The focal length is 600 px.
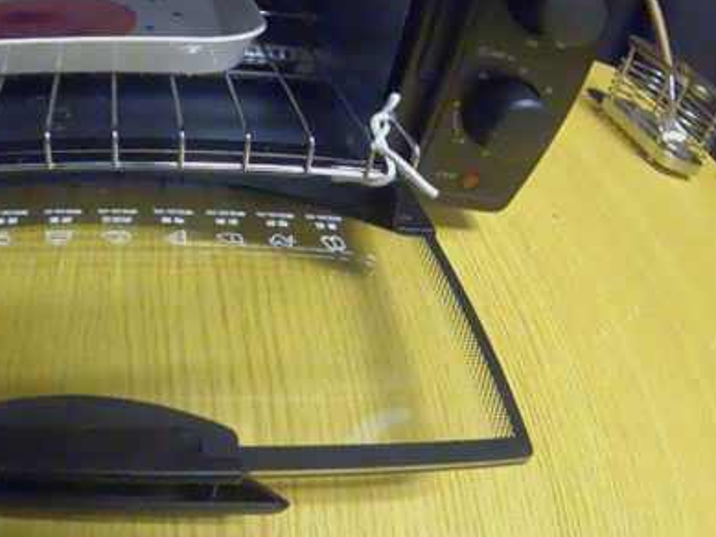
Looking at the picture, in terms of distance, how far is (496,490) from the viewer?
0.692 ft

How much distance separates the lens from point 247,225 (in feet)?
0.807

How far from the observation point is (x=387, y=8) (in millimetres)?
231

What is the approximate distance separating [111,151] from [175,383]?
0.102m

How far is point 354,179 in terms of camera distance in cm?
23.0

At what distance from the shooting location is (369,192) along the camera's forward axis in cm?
24.0

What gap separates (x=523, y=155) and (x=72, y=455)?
22.1cm

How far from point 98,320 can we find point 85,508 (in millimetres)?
79

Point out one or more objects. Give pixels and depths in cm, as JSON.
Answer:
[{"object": "tray", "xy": [81, 19], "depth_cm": 22.6}, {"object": "rack", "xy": [87, 129], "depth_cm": 22.7}, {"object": "oven", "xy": [508, 54], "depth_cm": 21.9}, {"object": "door", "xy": [103, 331], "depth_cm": 19.3}]

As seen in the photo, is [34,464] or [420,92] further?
[420,92]

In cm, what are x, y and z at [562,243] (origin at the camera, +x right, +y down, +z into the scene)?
(12.3, -2.1, 34.0)

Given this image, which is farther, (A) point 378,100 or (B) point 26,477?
(A) point 378,100

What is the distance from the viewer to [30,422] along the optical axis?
13.6cm

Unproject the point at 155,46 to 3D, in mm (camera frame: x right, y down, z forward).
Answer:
(-63, -93, 197)

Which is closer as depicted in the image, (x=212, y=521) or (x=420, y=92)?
(x=212, y=521)

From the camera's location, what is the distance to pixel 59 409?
14.2cm

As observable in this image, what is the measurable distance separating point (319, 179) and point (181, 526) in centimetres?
15.1

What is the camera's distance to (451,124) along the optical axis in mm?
243
